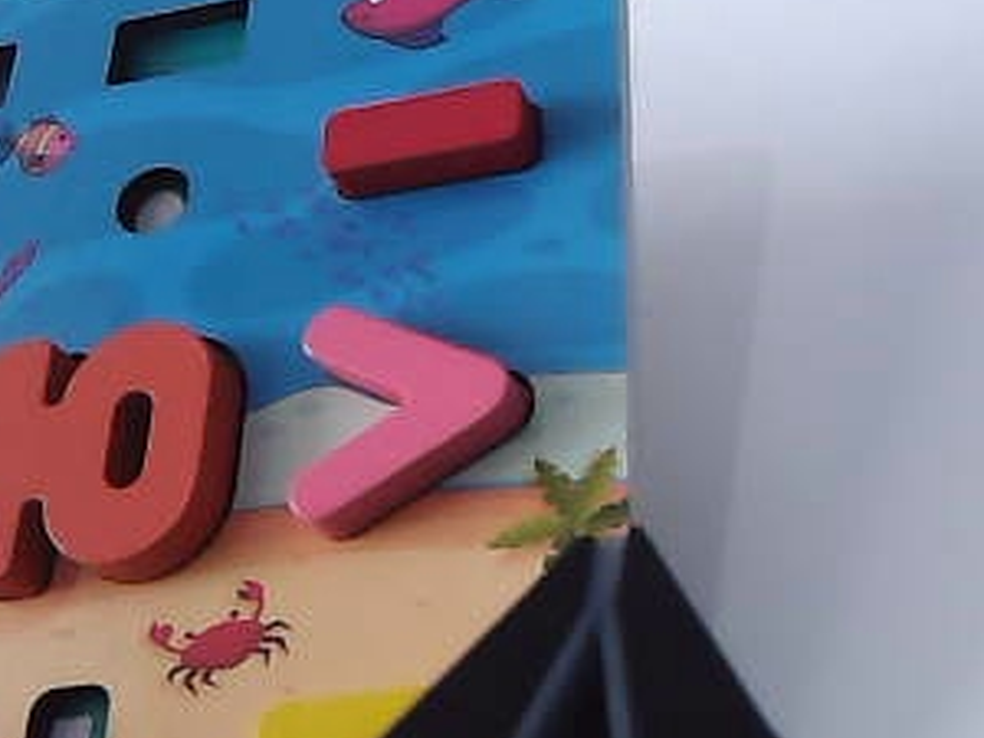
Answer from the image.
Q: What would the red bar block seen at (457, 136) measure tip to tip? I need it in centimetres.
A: I make the red bar block seen at (457, 136) about 3 centimetres.
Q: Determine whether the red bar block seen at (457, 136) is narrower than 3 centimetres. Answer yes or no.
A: yes
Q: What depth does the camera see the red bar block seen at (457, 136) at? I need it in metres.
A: Maybe 0.22 metres.
